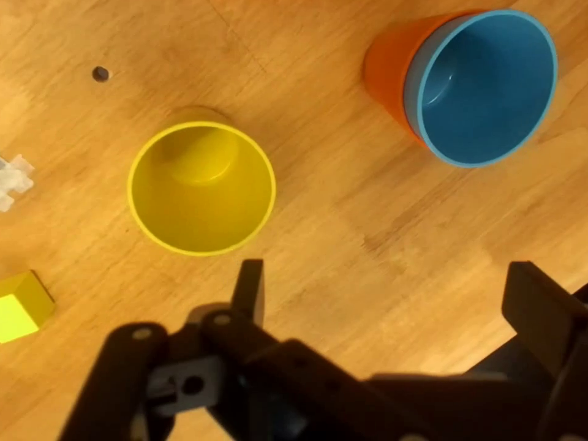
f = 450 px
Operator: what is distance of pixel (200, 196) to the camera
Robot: roughly 30.9 centimeters
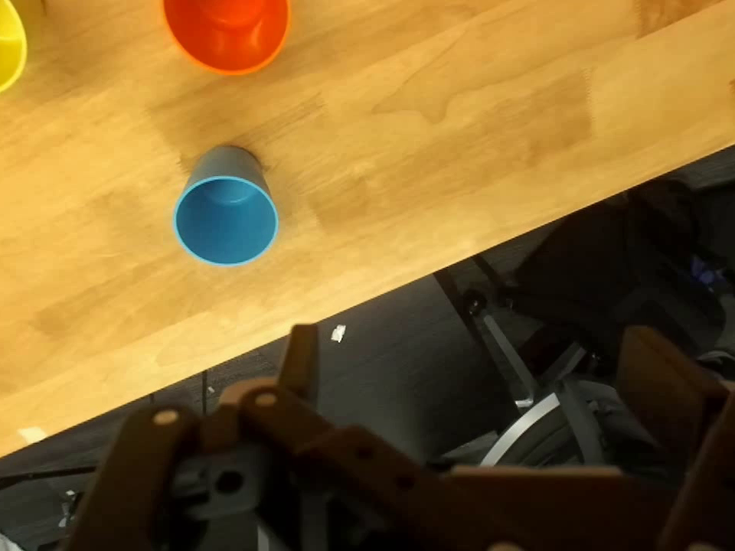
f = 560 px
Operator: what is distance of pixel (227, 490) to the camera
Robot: roughly 11.1 centimeters
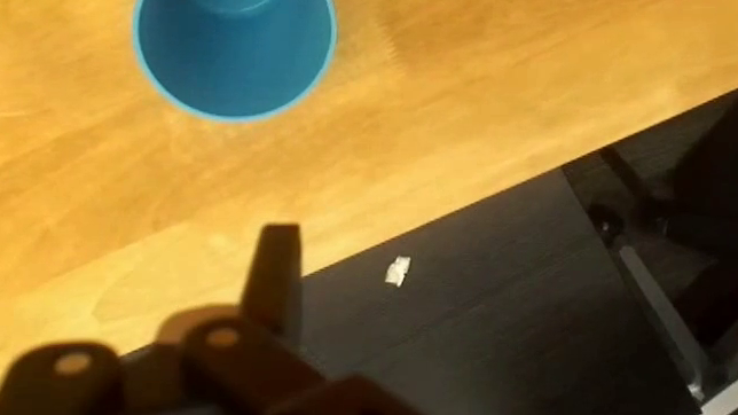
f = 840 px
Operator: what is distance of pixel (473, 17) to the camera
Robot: roughly 41.9 centimeters
